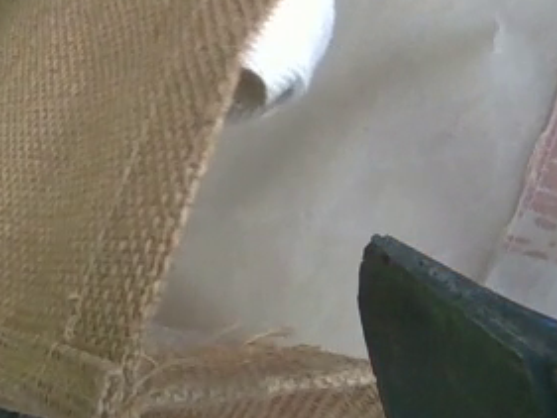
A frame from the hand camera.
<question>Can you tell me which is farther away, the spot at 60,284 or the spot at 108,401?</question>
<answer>spot at 60,284</answer>
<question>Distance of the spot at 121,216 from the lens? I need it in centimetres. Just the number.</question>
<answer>15.7</answer>
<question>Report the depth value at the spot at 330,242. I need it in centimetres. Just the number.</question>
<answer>32.0</answer>
